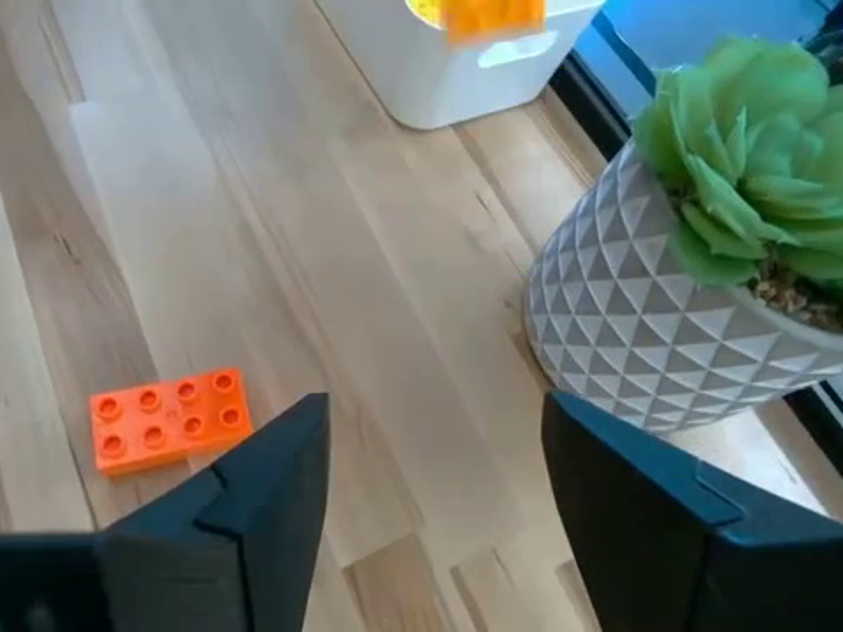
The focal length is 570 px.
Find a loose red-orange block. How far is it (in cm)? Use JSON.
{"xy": [172, 418], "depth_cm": 24.3}
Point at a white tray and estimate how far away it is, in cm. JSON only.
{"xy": [475, 51], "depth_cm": 32.1}
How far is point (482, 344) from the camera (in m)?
0.315
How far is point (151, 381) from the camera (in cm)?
26.9
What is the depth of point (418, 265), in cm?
33.0
